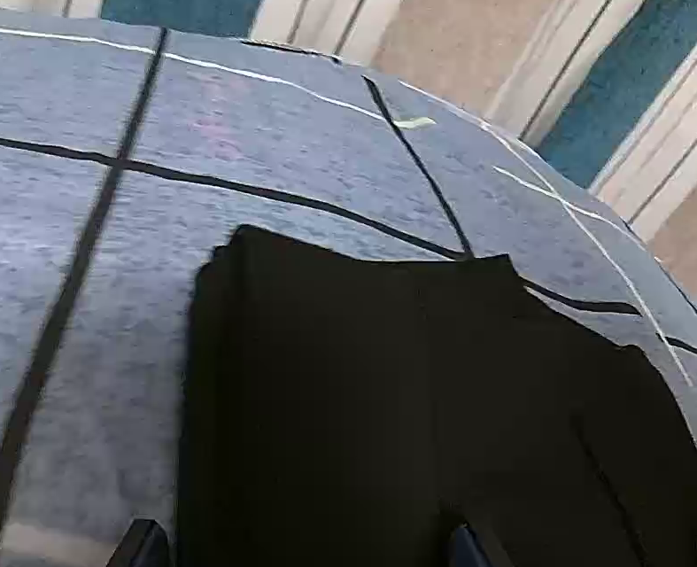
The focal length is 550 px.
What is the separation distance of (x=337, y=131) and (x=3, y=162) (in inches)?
7.32

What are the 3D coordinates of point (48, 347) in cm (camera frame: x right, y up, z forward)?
(-7.9, -1.4, 12.9)

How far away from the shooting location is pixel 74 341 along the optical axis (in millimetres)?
134

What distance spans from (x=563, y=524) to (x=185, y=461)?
0.103 meters

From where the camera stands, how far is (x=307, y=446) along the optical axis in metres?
0.111

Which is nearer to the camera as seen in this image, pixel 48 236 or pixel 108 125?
pixel 48 236

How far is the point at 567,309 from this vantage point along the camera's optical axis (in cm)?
26.7

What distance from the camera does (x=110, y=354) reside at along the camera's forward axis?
0.136 meters

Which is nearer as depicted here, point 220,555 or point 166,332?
point 220,555

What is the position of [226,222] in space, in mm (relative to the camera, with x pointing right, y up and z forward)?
(-45, 23, 199)

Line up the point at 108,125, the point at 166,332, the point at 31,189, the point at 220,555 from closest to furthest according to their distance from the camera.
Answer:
the point at 220,555 < the point at 166,332 < the point at 31,189 < the point at 108,125

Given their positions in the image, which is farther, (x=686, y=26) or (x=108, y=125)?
(x=686, y=26)

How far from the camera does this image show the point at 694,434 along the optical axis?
242 millimetres

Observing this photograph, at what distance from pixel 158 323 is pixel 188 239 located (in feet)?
0.139

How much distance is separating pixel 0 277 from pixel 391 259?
146 mm

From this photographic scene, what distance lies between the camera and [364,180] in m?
0.273

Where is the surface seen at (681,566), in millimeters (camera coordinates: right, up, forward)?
(112, -85, 136)

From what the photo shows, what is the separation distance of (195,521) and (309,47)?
483mm

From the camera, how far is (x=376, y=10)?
1.630ft

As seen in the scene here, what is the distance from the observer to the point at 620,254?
39.7 cm

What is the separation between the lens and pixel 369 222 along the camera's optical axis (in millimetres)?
240

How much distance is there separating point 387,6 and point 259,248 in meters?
0.447

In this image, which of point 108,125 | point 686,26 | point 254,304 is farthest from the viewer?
point 686,26
